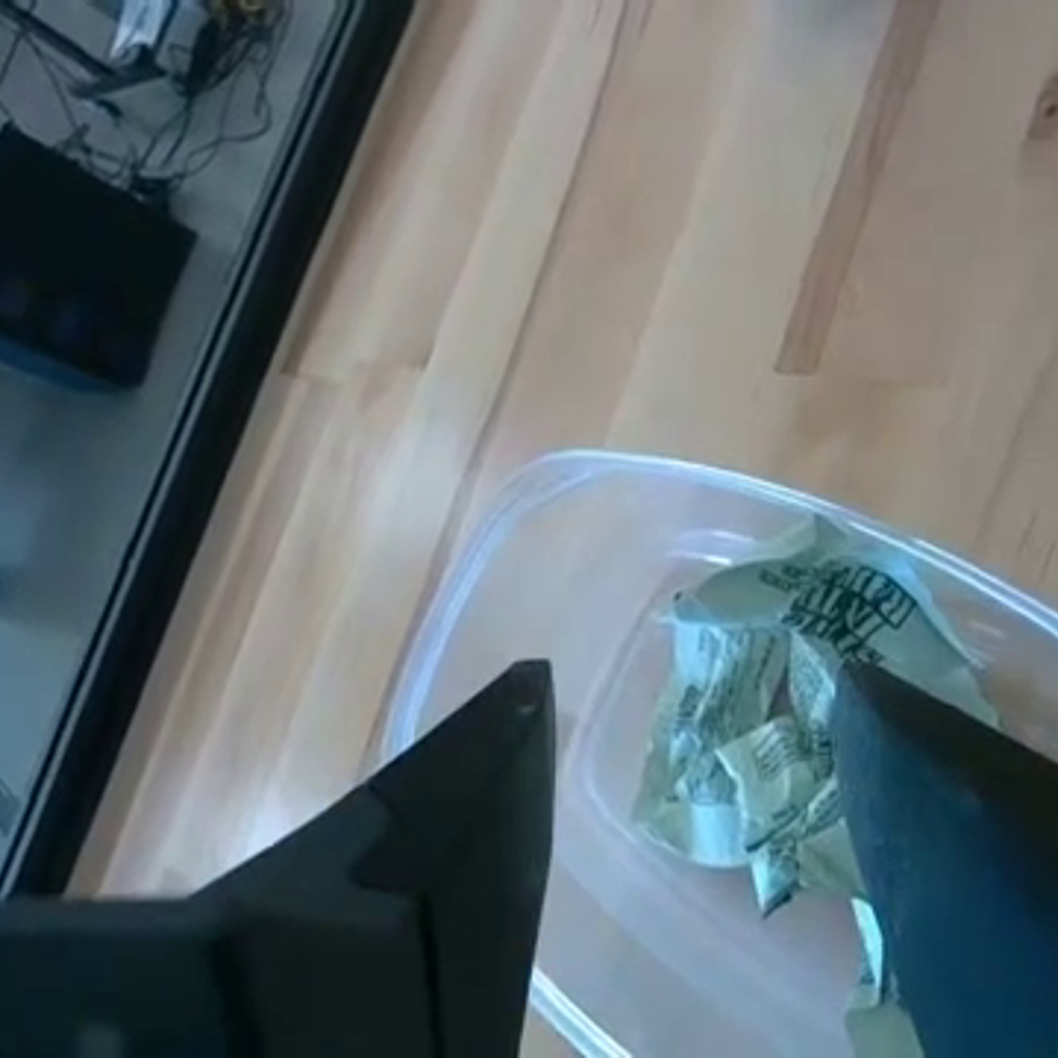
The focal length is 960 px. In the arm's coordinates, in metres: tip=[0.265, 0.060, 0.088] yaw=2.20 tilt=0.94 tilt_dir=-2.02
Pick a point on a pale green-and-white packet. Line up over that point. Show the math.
Pale green-and-white packet: at (768, 777)
Going straight down, the gripper lands at: (924, 812)
Error right in the image ≈ -0.026 m
Error up in the image ≈ 0.007 m
Image right, in the arm's axes = (cos(yaw), sin(yaw)) = (cos(2.20), sin(2.20)) = (-0.589, 0.808)
Image up, in the arm's axes = (-sin(yaw), cos(yaw)) = (-0.808, -0.589)
Move = error right · image right + error up · image up = -0.026 · (-0.589, 0.808) + 0.007 · (-0.808, -0.589) = (0.010, -0.025) m
Target = tip + move = (0.265, 0.060) + (0.010, -0.025) = (0.275, 0.035) m
Distance to move = √(0.010² + (-0.025)²) = 0.027 m
Lined up already (within 0.02 m)? 0.027 ≥ 0.02, so no
